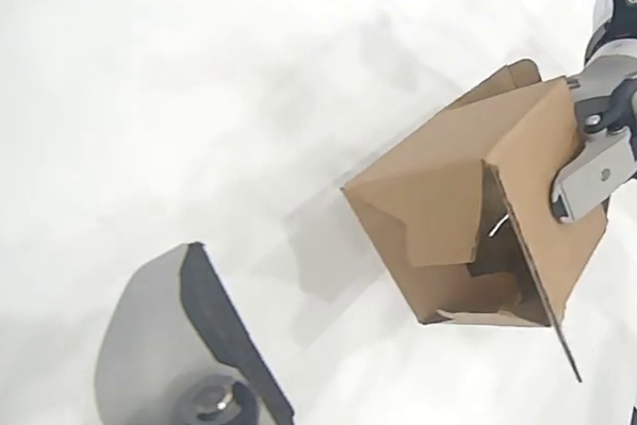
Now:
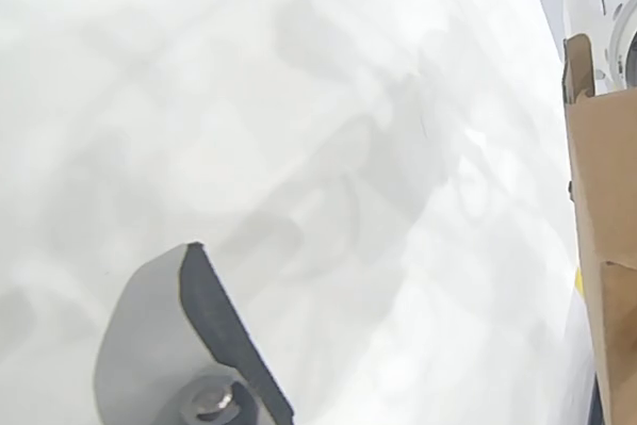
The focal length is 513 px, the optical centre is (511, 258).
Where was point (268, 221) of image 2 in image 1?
[360, 255]
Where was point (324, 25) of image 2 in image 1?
[396, 91]
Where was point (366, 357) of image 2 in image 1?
[447, 359]
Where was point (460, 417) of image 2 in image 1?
[538, 409]
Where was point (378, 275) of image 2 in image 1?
hidden
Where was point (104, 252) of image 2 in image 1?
[246, 290]
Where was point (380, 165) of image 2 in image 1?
hidden
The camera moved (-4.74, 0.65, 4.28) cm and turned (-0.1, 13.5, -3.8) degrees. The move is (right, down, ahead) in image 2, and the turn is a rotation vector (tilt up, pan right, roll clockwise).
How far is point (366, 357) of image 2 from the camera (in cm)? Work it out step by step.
In image 1: (447, 359)
Lens distortion: small
With the camera's turn undone = (447, 359) rotated by (0.1, -13.5, 3.8) degrees = (311, 355)
Disparity in x = 311 - 366 = -55 px
Pixels from centre = 311 - 511 = -200 px
Depth = (focal length * move right - pixels from centre * move ahead) / disparity = (513 * (-4.74) - (-200) * 4.28) / (-55) = (-2431.62 - (-856)) / (-55) = -1575.62 / (-55) = 28.6 cm
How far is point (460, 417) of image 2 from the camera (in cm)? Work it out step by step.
In image 1: (538, 409)
Lens distortion: small
With the camera's turn undone = (538, 409) rotated by (0.1, -13.5, 3.8) degrees = (406, 408)
Disparity in x = 406 - 460 = -54 px
Pixels from centre = 406 - 511 = -105 px
Depth = (focal length * move right - pixels from centre * move ahead) / disparity = (513 * (-4.74) - (-105) * 4.28) / (-54) = (-2431.62 - (-449.4)) / (-54) = -1982.22 / (-54) = 36.7 cm
